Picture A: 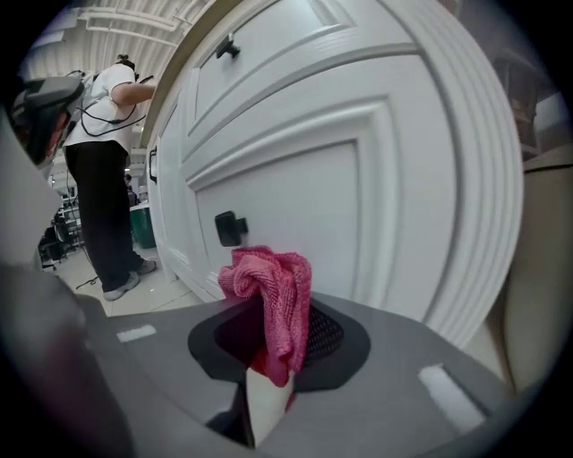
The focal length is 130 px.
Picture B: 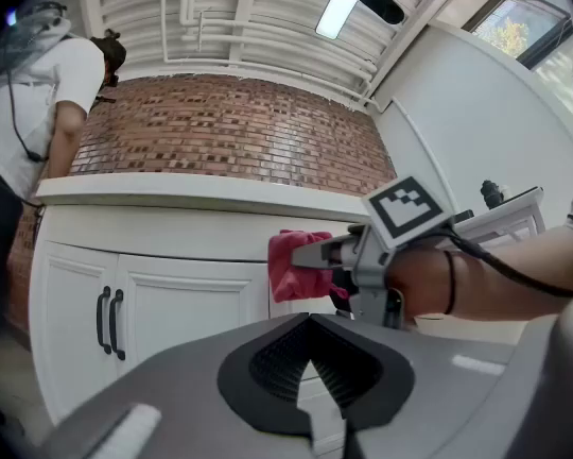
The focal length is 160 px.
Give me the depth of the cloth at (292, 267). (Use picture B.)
217 mm
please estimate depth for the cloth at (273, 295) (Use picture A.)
82 mm
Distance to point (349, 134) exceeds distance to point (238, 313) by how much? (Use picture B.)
1018 mm
